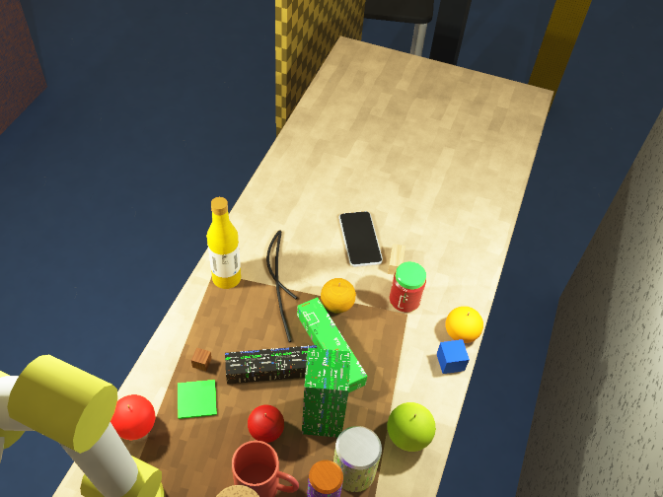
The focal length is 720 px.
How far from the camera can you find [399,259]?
4.910 feet

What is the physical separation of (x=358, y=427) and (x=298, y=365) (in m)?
0.195

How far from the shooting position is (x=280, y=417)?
1.243 meters

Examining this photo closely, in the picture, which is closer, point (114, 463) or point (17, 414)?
point (17, 414)

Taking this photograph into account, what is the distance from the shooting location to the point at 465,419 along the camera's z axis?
2216 mm

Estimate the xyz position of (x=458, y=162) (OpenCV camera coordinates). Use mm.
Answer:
(302, -206, 1729)

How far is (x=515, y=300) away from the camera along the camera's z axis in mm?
2504

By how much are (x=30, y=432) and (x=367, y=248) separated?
125.5 cm

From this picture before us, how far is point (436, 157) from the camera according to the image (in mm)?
1735

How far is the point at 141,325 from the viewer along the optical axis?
2.352 m

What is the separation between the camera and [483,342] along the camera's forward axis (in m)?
2.390

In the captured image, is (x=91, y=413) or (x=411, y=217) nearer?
(x=91, y=413)

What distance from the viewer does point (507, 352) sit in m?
2.373

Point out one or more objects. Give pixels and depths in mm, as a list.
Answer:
- jar (407, 286): 1381 mm
- tile (196, 399): 1301 mm
- bottle (223, 247): 1354 mm
- box (266, 364): 1318 mm

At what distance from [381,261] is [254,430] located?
0.473m

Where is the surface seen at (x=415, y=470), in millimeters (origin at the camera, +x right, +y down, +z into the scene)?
(146, 386, 1253)

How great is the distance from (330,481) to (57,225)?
1860mm

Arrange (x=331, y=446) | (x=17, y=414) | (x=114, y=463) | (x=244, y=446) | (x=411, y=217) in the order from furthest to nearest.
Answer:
(x=411, y=217)
(x=331, y=446)
(x=244, y=446)
(x=114, y=463)
(x=17, y=414)
